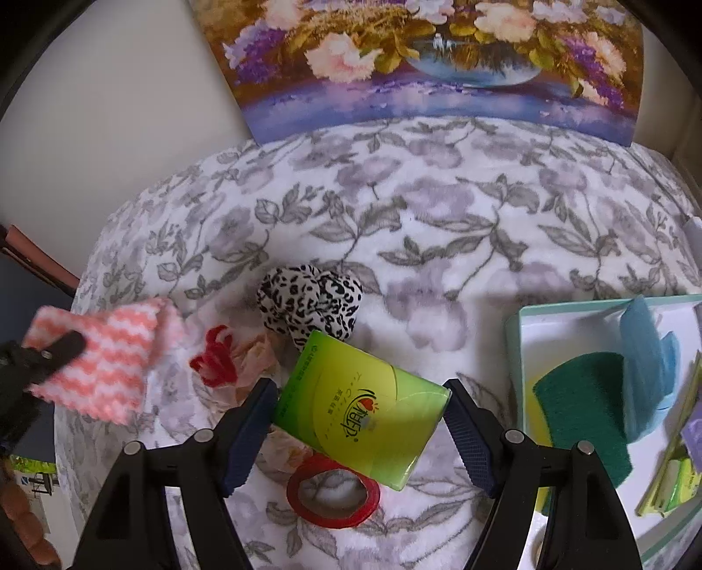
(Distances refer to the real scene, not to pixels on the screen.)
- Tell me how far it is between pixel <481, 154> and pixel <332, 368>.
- 256 mm
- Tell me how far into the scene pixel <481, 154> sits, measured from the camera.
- 221 mm
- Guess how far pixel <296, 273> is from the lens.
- 161 mm
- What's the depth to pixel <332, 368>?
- 104 mm
